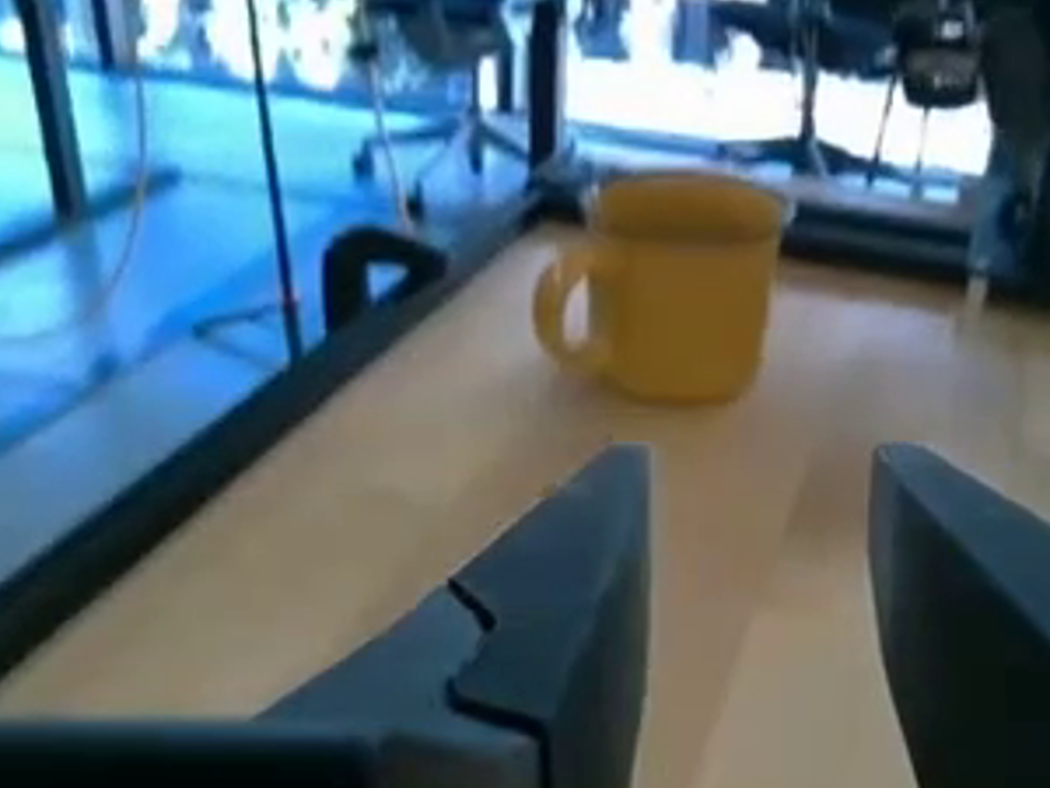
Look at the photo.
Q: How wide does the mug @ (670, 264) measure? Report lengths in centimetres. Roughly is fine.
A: Around 11 cm across.
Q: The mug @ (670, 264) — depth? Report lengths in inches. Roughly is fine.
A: About 22 in from the camera.
